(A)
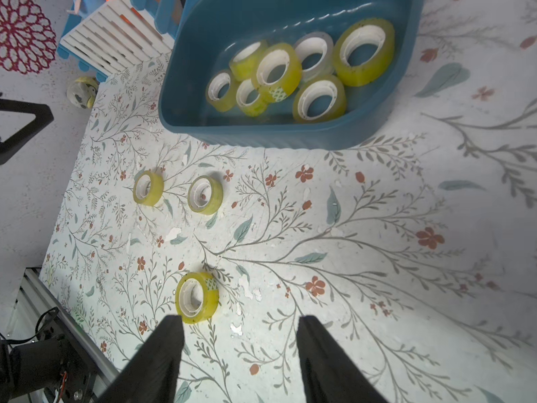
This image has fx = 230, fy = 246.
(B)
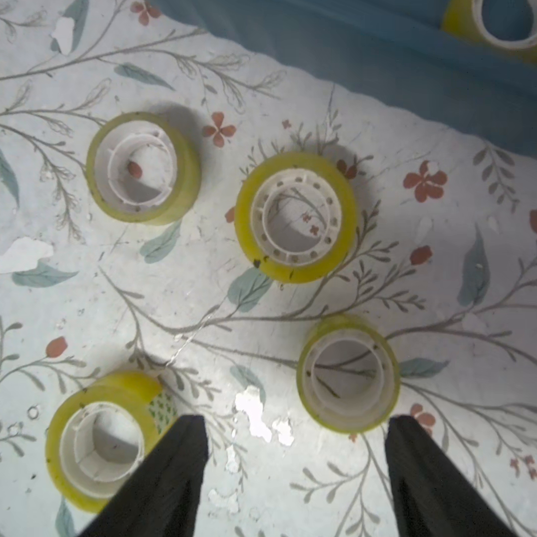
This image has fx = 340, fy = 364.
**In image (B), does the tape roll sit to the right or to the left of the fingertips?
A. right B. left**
B

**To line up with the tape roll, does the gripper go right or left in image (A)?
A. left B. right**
B

